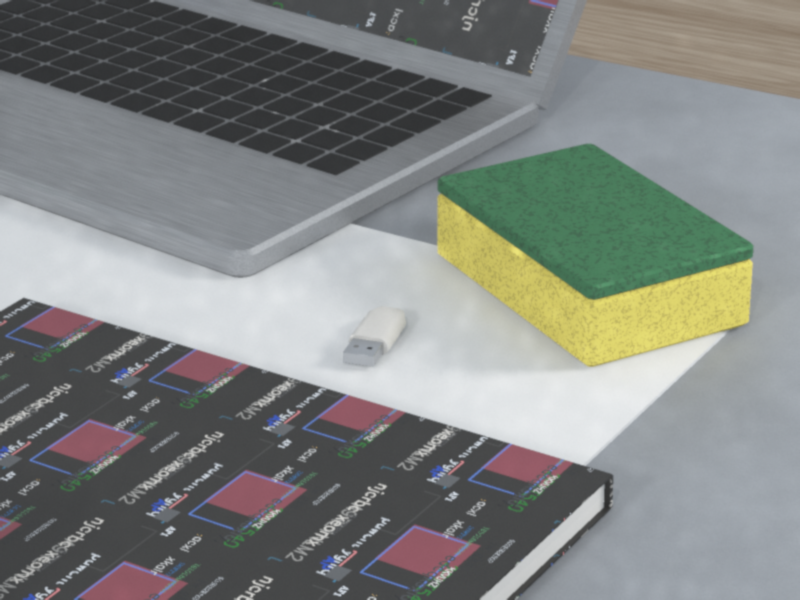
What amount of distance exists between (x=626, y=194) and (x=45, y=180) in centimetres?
24.6

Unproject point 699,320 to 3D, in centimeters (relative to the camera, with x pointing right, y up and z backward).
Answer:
(11.2, -0.8, -93.5)

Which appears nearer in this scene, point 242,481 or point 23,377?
point 242,481

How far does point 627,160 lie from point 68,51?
0.898 ft

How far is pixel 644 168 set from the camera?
1.09 metres

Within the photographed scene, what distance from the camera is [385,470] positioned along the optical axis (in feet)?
2.71

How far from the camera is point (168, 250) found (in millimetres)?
1004

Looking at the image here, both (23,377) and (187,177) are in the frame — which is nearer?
(23,377)

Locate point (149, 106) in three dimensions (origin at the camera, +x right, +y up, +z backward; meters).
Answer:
(-0.112, 0.086, -1.117)

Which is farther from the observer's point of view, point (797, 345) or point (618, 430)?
point (797, 345)

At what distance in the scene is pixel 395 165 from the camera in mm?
1058

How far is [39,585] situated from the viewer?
766 millimetres

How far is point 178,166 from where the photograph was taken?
3.470 ft

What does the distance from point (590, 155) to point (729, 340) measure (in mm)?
111

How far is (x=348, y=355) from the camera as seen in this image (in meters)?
0.92

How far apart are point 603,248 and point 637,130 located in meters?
0.20

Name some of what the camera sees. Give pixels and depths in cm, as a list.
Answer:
- laptop (260,111): 110.9 cm

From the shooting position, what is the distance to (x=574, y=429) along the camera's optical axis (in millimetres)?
879
